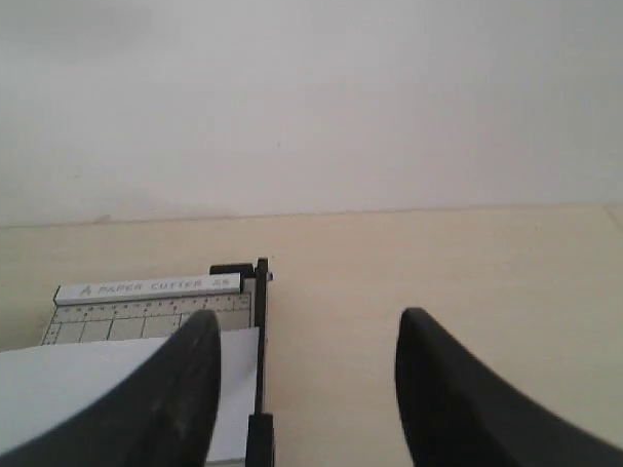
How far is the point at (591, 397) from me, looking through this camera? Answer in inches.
Approximately 16.0in.
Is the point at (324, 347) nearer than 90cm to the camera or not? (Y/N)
Y.
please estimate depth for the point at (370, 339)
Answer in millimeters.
Approximately 460mm.
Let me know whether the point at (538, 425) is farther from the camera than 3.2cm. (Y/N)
Y.
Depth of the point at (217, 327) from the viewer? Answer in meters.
Approximately 0.112m.
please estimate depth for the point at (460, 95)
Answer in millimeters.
Approximately 493mm.
